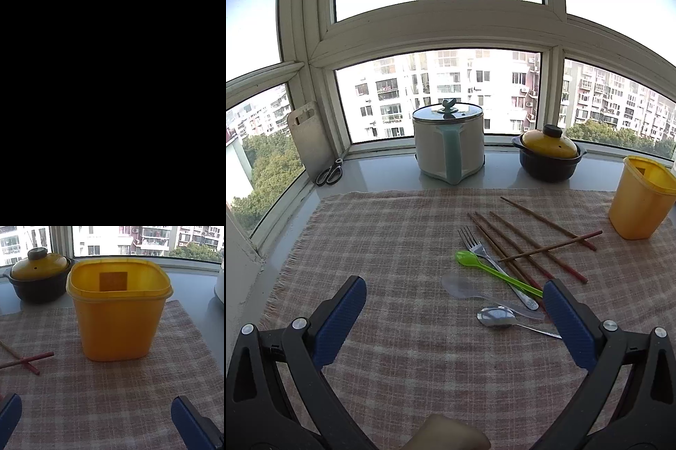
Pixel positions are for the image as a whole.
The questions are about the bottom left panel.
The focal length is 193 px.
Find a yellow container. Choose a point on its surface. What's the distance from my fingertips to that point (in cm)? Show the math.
Where the fingertips would meet: pixel (97, 393), depth ≈ 12.9 cm
Yellow container: pixel (117, 310), depth ≈ 24.0 cm
Forward = object depth - fingertip depth = 24.0 - 12.9 = 11.1 cm
Right of the fingertips ≈ 2.7 cm
Down from the fingertips ≈ -7.4 cm
Distance = √(forward² + right² + down²) = √(11.1² + 2.7² + (-7.4)²) = 13.6 cm
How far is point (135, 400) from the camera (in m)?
0.274
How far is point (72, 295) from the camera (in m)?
0.234
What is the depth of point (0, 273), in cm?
58.0
